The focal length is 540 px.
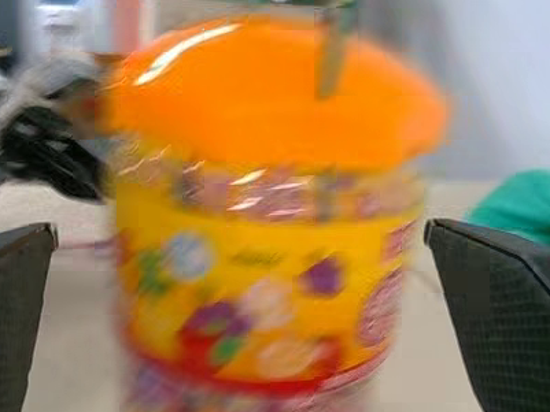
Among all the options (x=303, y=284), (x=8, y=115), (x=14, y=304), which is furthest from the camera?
(x=8, y=115)

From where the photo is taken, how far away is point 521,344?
77mm

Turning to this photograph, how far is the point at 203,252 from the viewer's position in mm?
197

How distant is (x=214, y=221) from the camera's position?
0.192 meters

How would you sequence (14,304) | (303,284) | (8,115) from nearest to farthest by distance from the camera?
(14,304), (303,284), (8,115)

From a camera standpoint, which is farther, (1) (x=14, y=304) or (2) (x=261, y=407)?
(2) (x=261, y=407)

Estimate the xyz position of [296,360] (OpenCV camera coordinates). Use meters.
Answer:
(0.008, 0.060, 0.213)

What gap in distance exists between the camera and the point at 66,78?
398 mm

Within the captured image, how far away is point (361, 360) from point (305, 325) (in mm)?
38

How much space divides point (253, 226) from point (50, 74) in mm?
287

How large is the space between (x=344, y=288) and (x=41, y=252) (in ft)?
0.440

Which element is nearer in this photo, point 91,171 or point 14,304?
point 14,304

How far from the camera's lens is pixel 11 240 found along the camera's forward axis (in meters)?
0.081

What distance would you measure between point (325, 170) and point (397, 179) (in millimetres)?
31

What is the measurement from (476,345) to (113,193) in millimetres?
169

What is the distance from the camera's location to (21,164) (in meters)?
0.409

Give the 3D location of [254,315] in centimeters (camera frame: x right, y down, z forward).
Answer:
(-0.8, 4.1, 20.3)

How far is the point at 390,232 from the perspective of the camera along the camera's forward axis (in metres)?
0.206

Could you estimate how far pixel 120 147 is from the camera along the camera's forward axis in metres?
0.213

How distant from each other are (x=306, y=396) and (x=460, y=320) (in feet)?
0.459

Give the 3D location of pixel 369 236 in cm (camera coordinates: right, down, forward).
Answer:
(3.4, 1.1, 20.0)

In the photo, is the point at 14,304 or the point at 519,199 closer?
the point at 14,304

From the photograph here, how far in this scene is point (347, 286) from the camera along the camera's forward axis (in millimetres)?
206
